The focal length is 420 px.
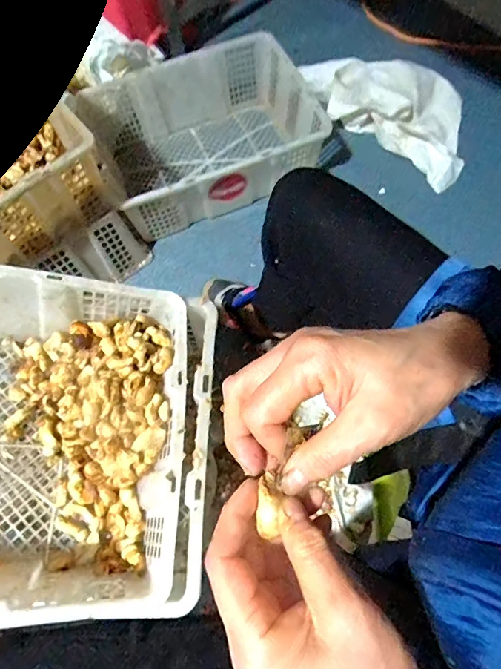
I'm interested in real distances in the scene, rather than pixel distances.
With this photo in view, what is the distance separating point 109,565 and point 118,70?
1.005m

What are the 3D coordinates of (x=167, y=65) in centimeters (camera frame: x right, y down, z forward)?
(-18.6, -60.1, 94.7)

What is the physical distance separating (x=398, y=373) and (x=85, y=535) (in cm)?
49.4

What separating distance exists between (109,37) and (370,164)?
2.222 ft

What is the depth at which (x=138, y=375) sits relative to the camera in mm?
502

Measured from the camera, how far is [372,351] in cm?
20.9

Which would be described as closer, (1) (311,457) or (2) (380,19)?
(1) (311,457)

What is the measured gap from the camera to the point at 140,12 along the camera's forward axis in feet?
3.350

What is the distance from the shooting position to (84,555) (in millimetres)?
528

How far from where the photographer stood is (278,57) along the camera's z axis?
37.83 inches

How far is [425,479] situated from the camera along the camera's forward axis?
0.341 meters

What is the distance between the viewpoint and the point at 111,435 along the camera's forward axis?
0.532 meters

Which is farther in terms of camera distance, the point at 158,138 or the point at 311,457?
the point at 158,138

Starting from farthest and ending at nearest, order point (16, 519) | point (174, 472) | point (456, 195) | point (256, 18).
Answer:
point (256, 18) > point (456, 195) > point (16, 519) > point (174, 472)

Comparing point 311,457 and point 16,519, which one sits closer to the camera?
point 311,457

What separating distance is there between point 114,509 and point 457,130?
1091 mm

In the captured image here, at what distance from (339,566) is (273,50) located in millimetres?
1064

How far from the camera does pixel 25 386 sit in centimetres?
57.5

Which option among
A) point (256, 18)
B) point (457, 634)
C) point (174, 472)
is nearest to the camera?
point (457, 634)

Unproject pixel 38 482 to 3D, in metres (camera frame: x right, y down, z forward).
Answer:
(-0.275, 0.192, 0.551)

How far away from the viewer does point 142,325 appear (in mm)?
558

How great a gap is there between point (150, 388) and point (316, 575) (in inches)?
13.05

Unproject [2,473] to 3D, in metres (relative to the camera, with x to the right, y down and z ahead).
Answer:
(-0.317, 0.178, 0.543)
